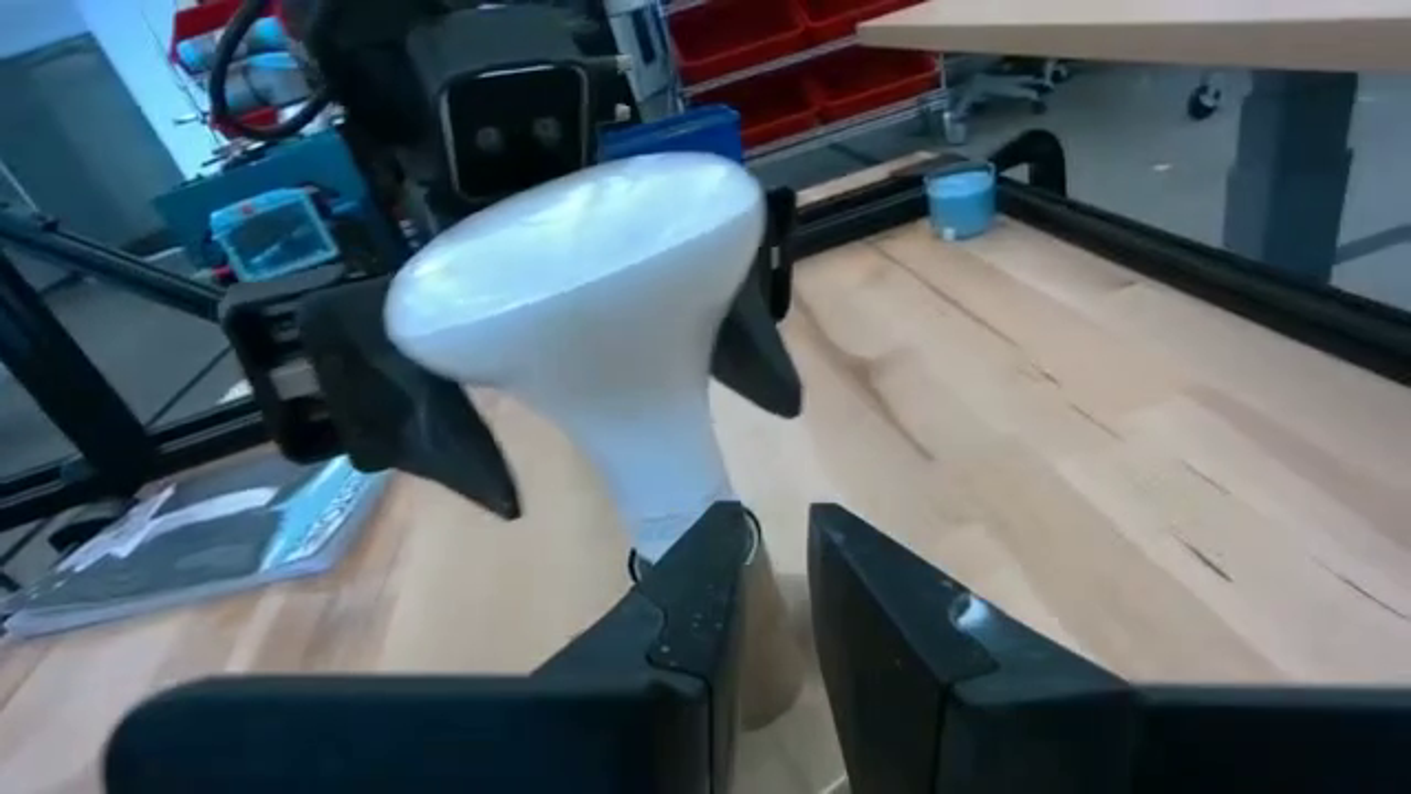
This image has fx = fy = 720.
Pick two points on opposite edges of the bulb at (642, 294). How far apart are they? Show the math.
Actual span ≈ 6.8 cm
Edges: (541, 414), (746, 172)
Span in the image = √((746 - 541)² + (414 - 172)²) = 317 px
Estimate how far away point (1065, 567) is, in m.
0.247
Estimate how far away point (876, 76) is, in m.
2.226
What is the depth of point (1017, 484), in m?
0.289
